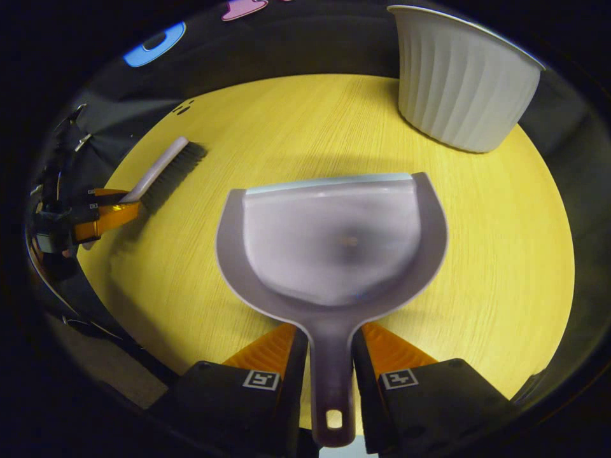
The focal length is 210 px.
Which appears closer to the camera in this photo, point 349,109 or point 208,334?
point 208,334

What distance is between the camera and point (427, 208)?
0.14 meters

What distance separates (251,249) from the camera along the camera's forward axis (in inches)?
6.97

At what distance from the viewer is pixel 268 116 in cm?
28.0

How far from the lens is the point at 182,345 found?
0.548 ft

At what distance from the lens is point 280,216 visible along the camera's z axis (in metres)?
0.18

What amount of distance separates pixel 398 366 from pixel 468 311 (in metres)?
0.11

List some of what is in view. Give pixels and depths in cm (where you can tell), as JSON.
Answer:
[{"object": "dustpan", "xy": [333, 249], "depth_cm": 16.3}, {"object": "bin", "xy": [459, 82]}]

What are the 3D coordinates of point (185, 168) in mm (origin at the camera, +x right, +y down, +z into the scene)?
(-192, -108, 269)

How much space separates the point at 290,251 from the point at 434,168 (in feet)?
0.59

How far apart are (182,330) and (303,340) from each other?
16.7 cm

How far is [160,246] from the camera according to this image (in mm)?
230

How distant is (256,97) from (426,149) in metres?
0.35

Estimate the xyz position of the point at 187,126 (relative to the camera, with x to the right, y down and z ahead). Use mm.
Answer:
(-287, -273, 362)

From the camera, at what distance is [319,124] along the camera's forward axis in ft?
0.81

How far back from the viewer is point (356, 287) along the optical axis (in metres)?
0.15

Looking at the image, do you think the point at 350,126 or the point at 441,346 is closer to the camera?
the point at 441,346

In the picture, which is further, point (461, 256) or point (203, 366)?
point (461, 256)
